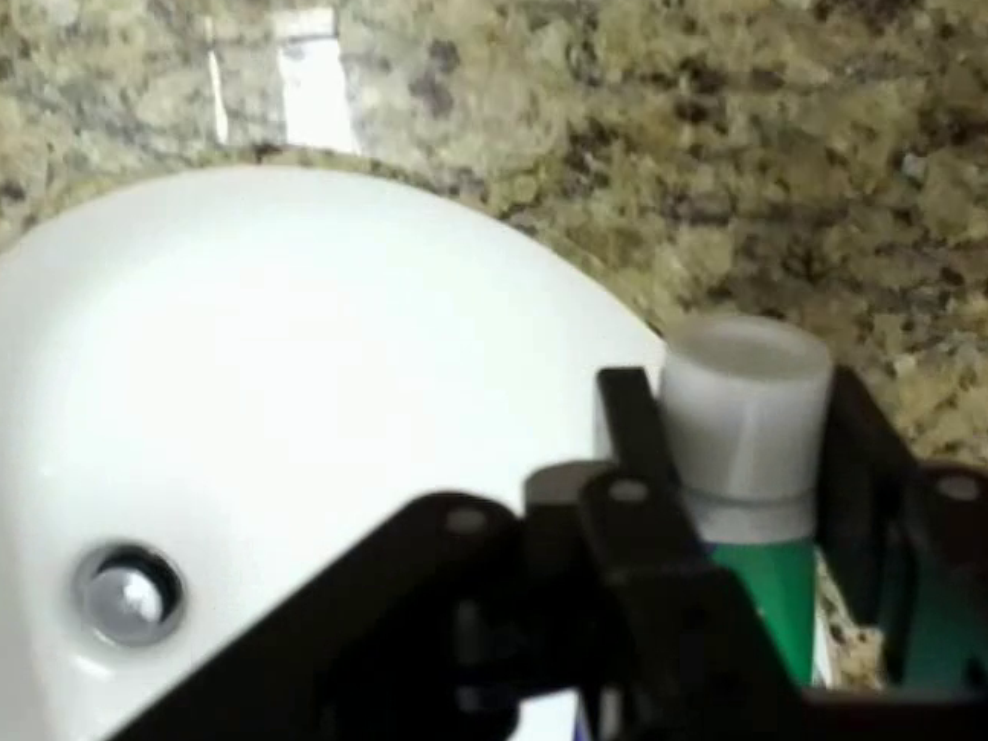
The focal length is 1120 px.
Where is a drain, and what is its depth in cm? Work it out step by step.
Pixel: (129, 592)
Opposite edges: (75, 595), (184, 595)
Apparent size = 184 - 75 = 109 px
Real size ≈ 3.4 cm
Distance = focal length · real size / apparent size = 1120 · 3.4 / 109 = 34.9 cm
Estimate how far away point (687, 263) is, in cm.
31.2
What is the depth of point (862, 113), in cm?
30.0
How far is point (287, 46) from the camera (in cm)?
30.3
